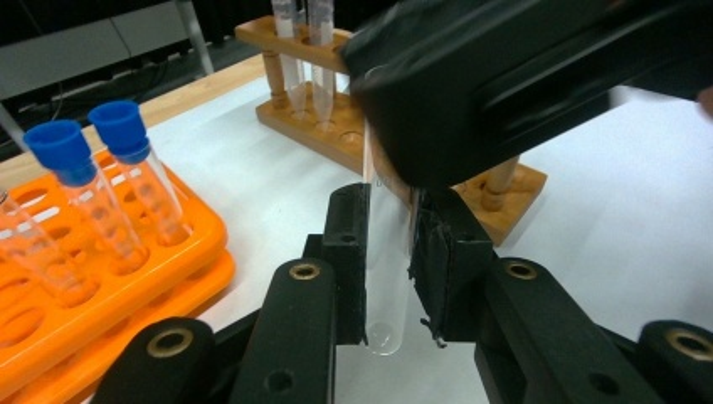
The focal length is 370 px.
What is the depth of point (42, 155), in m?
0.12
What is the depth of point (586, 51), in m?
0.05
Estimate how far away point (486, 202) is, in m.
0.23
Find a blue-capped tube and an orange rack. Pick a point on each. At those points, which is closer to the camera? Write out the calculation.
Blue-capped tube: at (56, 140), depth ≈ 12.1 cm
Orange rack: at (63, 342), depth ≈ 14.6 cm
Depths: 12.1 < 14.6
Closer: blue-capped tube
